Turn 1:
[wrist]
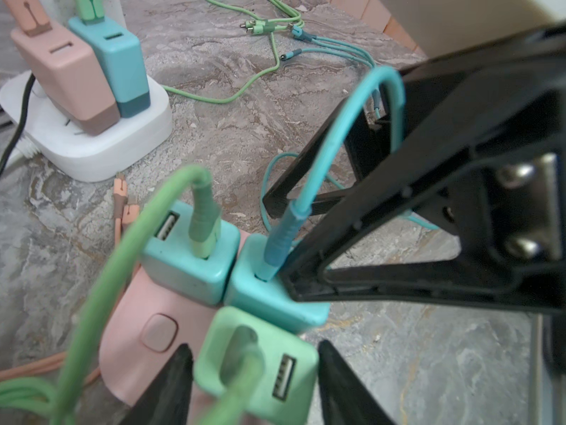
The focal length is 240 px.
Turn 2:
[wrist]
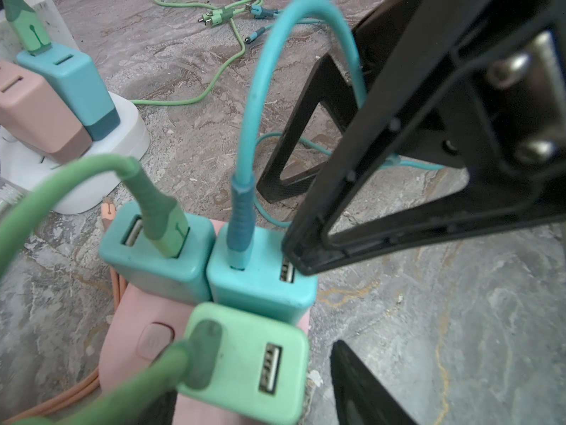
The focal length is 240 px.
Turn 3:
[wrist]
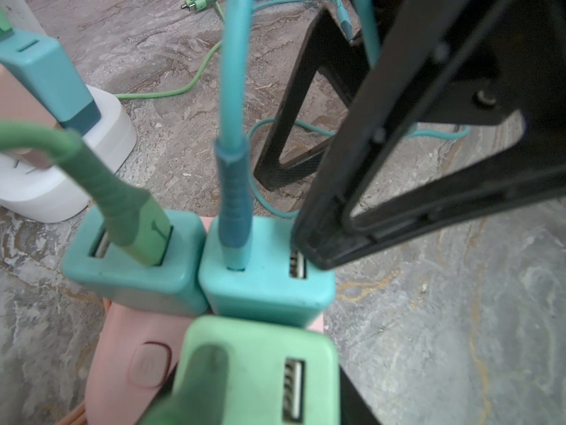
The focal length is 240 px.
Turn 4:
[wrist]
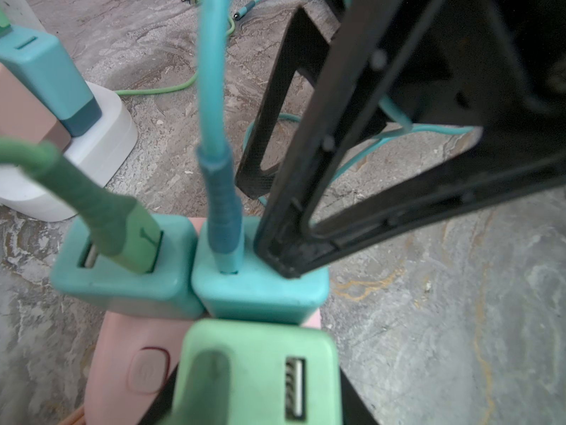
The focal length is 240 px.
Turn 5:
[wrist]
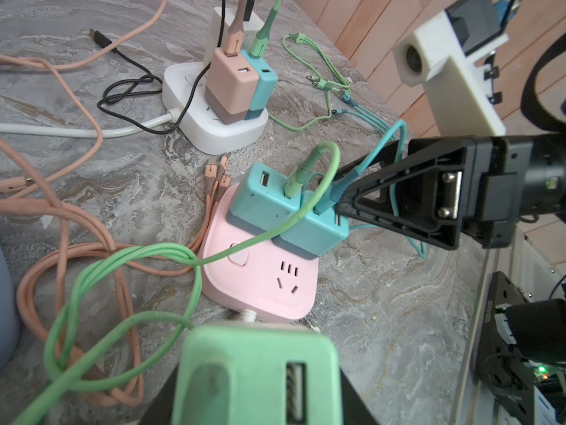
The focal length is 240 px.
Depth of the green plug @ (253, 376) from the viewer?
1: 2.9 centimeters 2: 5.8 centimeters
2: 5.8 centimeters
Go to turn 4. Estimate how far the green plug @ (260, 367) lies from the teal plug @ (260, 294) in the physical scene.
1.6 centimeters
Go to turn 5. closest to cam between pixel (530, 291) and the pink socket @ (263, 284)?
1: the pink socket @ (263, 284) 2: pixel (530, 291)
1: the pink socket @ (263, 284)
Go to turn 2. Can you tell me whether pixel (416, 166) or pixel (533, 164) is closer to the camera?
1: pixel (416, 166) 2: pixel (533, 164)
2: pixel (533, 164)
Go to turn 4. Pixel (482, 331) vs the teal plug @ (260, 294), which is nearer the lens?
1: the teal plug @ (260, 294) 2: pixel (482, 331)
1: the teal plug @ (260, 294)
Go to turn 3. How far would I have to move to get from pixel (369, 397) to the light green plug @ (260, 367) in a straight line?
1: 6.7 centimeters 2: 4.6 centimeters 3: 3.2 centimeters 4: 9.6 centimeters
4: 9.6 centimeters
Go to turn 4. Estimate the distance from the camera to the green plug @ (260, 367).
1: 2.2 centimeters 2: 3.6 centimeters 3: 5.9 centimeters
3: 5.9 centimeters
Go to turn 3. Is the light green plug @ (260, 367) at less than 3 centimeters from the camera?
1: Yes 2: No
2: No
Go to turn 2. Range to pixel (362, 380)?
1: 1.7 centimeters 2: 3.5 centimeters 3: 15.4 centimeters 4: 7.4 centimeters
4: 7.4 centimeters
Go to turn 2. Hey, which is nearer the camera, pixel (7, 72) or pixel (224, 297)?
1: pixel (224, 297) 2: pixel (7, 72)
1: pixel (224, 297)
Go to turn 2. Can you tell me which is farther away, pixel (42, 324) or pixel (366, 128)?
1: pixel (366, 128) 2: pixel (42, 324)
2: pixel (42, 324)
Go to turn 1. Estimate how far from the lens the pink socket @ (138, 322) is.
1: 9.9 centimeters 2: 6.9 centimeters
1: 9.9 centimeters
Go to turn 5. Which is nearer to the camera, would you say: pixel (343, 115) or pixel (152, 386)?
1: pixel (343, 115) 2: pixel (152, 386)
2: pixel (152, 386)
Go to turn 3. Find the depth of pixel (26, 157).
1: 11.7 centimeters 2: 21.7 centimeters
1: 11.7 centimeters
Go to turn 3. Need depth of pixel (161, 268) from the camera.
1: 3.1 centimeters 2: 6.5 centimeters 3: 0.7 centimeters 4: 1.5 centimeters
2: 6.5 centimeters
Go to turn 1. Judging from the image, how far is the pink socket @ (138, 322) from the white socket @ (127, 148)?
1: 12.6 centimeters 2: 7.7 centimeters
1: 12.6 centimeters
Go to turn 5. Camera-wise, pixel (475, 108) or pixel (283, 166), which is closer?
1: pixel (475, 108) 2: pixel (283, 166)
1: pixel (475, 108)
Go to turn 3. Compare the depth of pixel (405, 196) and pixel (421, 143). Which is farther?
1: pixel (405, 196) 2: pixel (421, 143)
2: pixel (421, 143)
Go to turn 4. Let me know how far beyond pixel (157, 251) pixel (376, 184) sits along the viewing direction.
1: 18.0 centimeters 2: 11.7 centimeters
2: 11.7 centimeters
